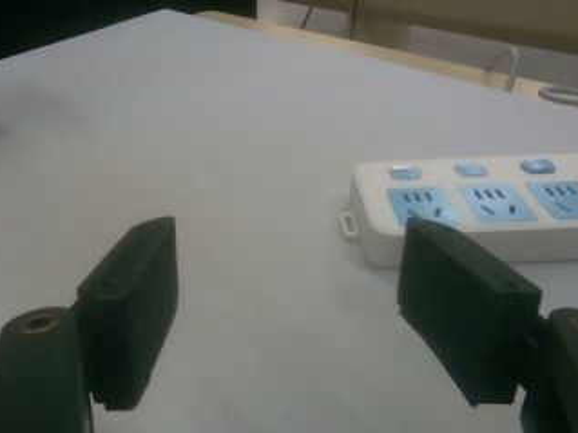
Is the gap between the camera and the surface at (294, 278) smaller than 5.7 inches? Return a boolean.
false
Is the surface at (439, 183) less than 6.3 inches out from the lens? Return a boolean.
false
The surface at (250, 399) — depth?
7.0 inches
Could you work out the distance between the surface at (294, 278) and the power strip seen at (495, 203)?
4.8 inches
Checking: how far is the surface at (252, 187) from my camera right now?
11.5 inches
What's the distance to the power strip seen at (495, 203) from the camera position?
9.2 inches
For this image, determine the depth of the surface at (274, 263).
9.4 inches
